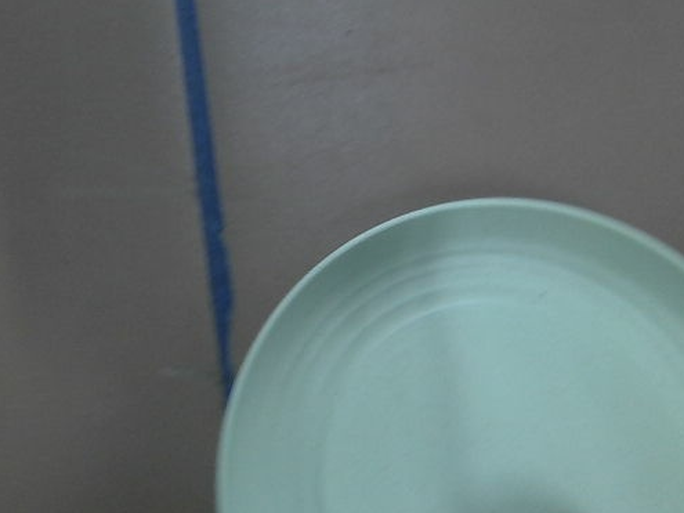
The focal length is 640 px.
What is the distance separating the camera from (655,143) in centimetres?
29.5

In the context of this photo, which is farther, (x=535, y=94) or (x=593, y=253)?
(x=535, y=94)

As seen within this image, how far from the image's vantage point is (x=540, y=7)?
0.307m

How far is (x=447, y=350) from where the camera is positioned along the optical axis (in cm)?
27.1

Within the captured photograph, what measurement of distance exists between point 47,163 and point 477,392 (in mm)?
217

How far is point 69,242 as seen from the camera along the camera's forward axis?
11.14 inches

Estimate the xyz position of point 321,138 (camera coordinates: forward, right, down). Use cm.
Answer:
(29.4, -1.0, -5.4)

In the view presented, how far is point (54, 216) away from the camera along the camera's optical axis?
285mm

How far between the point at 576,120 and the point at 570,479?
15.6 centimetres

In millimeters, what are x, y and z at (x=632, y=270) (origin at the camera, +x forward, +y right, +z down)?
(272, 120, 6)

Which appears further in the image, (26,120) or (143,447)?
(26,120)

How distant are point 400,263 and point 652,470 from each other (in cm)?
13.2

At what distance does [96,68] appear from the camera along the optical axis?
0.298 metres

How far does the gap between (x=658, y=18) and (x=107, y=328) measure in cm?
28.9

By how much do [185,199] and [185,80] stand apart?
0.189 feet

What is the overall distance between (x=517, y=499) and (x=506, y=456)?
0.017 meters

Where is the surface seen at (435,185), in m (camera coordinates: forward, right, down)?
(0.290, 0.042, -0.032)

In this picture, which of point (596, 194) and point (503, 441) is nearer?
point (503, 441)

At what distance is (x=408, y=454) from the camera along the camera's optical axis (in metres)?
0.265

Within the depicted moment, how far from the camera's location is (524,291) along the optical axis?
275 millimetres

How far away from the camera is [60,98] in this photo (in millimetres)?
295
